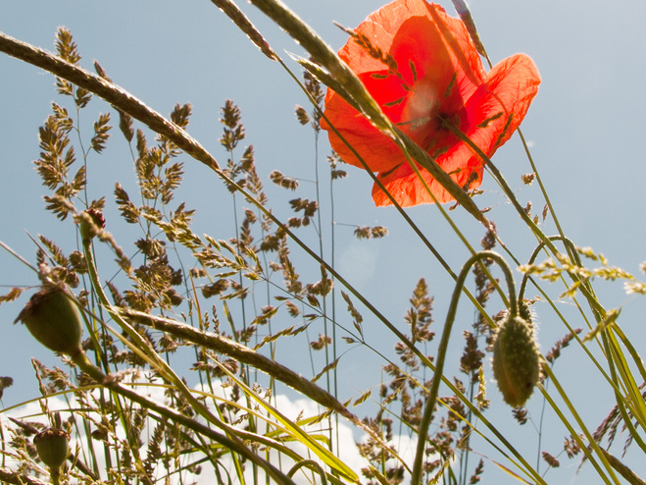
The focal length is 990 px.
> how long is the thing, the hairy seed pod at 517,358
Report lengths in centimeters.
I'd say 1.8 cm.
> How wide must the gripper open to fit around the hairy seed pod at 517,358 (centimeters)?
About 0.9 cm.
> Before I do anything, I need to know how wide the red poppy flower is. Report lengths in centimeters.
Looks like 6.0 cm.
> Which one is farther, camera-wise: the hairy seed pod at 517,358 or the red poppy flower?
That's the red poppy flower.
